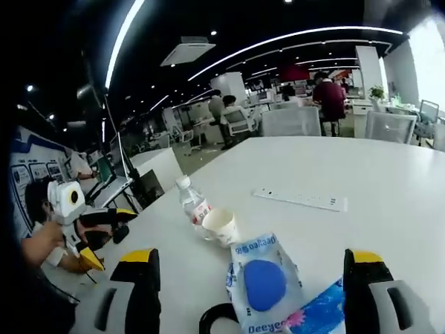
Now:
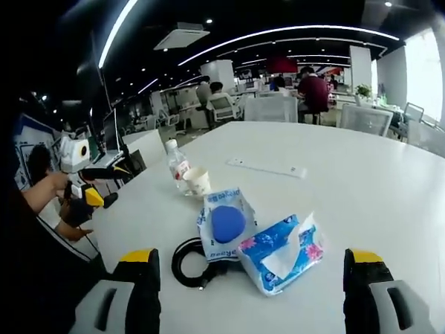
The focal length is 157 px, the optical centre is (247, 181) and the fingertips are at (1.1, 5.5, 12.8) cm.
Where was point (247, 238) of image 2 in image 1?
[295, 310]
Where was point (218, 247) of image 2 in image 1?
[257, 317]
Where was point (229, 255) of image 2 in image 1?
[273, 330]
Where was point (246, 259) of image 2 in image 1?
out of view
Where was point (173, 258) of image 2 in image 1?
[200, 325]
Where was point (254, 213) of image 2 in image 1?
[297, 271]
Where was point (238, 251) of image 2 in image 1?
[285, 330]
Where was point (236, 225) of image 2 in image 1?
[276, 286]
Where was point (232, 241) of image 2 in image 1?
[274, 309]
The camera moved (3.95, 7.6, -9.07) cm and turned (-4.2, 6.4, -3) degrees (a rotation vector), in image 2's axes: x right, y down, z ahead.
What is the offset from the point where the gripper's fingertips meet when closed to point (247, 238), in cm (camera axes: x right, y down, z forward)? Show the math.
Match in image 1: (295, 310)
Lens distortion: too large to triangulate
Depth ≈ 30.7 cm
Right of the camera ≈ 0.1 cm
Down from the camera ≈ 11.7 cm
Offset = (right, down, depth) - fingertips = (0.1, 11.7, 30.7) - (1.1, 5.5, 12.8) = (-1.0, 6.2, 17.9) cm
Between the fingers? no
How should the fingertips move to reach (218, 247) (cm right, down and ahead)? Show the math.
Match in image 1: (257, 317)
Lens distortion: too large to triangulate
Depth ≈ 29.0 cm
Right of the camera ≈ -5.7 cm
Down from the camera ≈ 13.2 cm
Offset = (right, down, depth) - fingertips = (-5.7, 13.2, 29.0) - (1.1, 5.5, 12.8) = (-6.8, 7.7, 16.2) cm
Between the fingers? no
